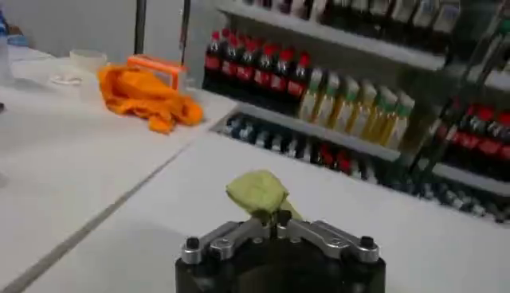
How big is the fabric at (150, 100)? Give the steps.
True size: about 24.7 cm
Endpoints: (98, 76), (198, 123)
Size in the image = sqrt((198 - 98)^2 + (123 - 76)^2) = 110 px
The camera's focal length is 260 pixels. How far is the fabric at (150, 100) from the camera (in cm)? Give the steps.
Distance from the camera = focal length * true size / size in the image = 260 * 24.7 / 110 = 58.4 cm
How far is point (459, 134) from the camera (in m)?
0.993
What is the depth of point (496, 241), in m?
0.499
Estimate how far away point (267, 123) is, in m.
1.316
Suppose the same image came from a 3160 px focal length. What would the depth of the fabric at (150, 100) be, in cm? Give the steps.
Distance from the camera = focal length * true size / size in the image = 3160 * 24.7 / 110 = 709.6 cm
